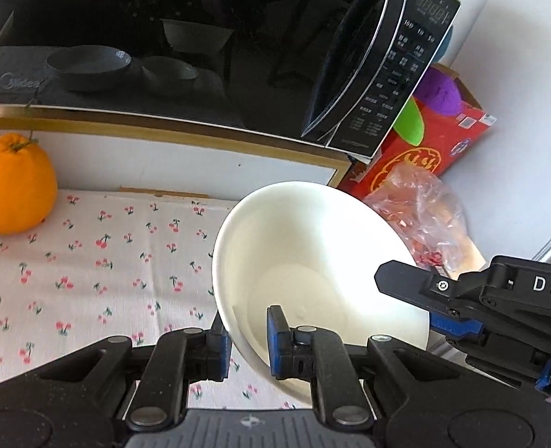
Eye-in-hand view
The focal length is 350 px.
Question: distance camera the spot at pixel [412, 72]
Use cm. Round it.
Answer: Around 34 centimetres

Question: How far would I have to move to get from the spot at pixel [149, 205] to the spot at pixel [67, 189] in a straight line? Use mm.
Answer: Around 102 millimetres

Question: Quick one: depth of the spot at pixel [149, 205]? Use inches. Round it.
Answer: Around 15 inches

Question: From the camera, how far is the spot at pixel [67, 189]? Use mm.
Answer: Around 339 millimetres

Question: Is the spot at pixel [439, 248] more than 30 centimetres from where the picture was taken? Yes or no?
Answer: Yes

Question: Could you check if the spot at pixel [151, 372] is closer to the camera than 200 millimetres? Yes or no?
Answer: Yes

